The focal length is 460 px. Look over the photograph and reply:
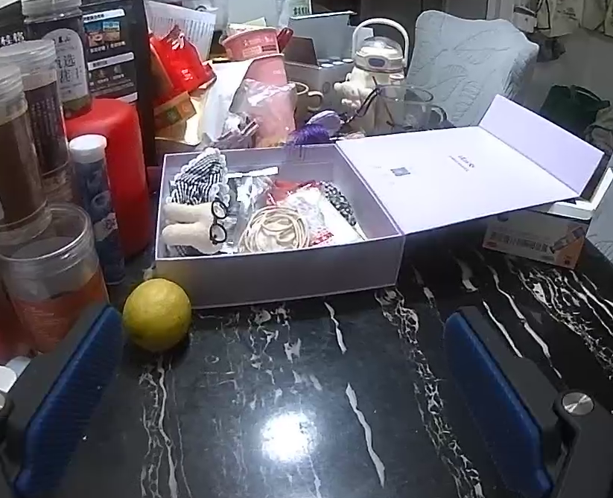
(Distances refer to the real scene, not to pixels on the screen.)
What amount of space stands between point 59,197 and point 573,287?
0.517 m

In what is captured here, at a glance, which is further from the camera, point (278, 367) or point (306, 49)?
point (306, 49)

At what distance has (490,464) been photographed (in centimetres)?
28.3

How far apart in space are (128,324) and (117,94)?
0.941 feet

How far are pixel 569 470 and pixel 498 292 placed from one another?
408mm

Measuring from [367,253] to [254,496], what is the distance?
23.4 centimetres

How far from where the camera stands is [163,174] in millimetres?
499

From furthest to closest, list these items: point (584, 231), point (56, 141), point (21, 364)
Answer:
point (584, 231) → point (56, 141) → point (21, 364)

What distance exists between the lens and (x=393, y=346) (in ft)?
1.253

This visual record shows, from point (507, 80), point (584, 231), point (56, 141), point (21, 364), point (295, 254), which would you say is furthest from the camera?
point (507, 80)

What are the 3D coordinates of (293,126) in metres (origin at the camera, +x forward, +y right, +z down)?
(0.630, -0.018, -0.172)

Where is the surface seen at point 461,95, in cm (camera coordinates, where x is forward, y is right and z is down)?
(88.7, 33.2, -31.3)

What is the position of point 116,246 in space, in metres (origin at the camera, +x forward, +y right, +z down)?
(0.408, -0.179, 0.001)

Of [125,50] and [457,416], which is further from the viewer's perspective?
[125,50]

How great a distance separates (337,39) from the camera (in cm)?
86.5

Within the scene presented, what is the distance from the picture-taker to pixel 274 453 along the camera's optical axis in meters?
0.294

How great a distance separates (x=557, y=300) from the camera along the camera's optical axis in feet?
1.399

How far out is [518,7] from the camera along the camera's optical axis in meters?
1.830

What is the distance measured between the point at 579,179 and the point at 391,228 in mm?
238

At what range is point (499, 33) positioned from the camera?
0.826 m

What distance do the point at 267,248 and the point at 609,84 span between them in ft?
7.851

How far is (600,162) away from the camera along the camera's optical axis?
1.409 ft

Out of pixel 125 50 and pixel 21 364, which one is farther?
pixel 125 50
